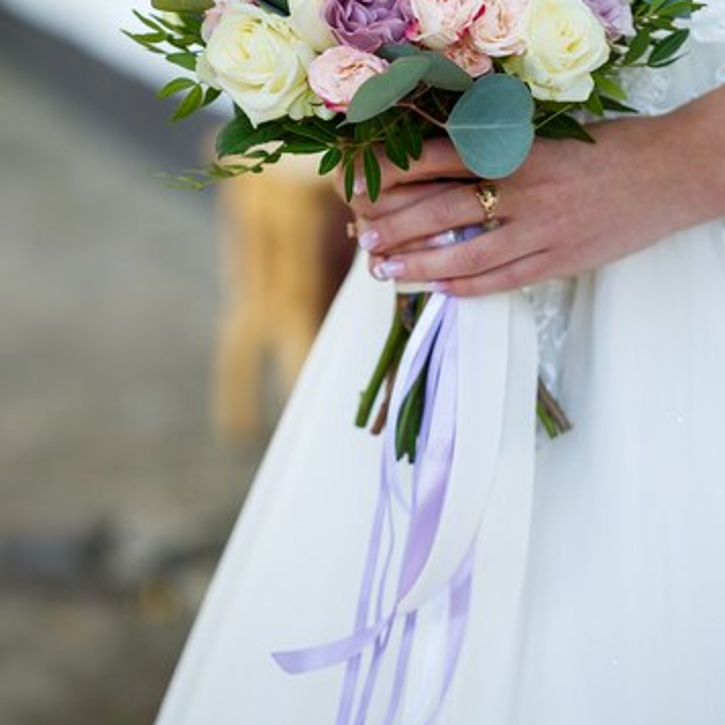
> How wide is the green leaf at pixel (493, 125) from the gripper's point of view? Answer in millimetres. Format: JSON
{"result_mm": 43}
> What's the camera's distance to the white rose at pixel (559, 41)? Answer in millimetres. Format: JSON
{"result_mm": 1103}
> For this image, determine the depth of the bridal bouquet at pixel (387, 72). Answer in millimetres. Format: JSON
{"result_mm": 1076}
